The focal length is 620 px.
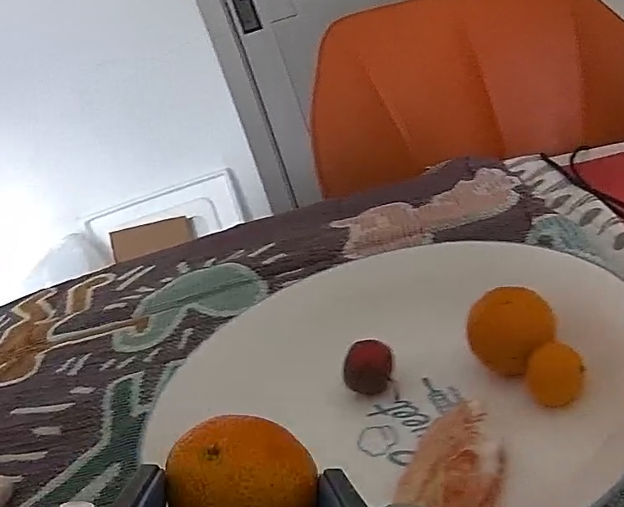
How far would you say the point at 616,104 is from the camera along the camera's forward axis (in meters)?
0.708

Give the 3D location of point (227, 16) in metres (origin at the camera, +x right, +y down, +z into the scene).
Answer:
(-0.216, -0.650, 1.607)

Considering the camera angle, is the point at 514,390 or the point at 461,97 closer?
the point at 514,390

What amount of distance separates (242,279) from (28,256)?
5.348 ft

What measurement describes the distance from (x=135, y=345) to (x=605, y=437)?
0.308 metres

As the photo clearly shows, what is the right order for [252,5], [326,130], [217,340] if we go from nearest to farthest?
1. [217,340]
2. [326,130]
3. [252,5]

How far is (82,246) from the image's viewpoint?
171.0 cm

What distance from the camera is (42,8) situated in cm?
157.0

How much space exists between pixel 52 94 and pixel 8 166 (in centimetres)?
26.7

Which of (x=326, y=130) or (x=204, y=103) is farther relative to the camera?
(x=204, y=103)

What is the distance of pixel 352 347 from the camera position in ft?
0.899

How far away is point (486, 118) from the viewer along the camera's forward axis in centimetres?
78.1

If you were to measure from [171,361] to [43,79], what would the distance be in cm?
156.0

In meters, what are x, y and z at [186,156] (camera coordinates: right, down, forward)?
(-0.354, -0.280, 1.748)

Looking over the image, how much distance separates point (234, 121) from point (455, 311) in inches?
59.33

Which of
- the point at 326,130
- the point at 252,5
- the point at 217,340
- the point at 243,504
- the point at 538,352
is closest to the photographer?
the point at 243,504

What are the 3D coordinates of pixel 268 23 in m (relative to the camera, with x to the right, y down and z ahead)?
(-0.105, -0.630, 1.620)

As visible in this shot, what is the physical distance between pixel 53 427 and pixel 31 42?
1599 millimetres

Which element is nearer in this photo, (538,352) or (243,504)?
(243,504)

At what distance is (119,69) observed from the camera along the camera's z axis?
1.652 meters

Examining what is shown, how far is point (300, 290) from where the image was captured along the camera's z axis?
1.052 feet

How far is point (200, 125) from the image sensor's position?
1.717 m

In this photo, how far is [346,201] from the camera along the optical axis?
1.786 feet
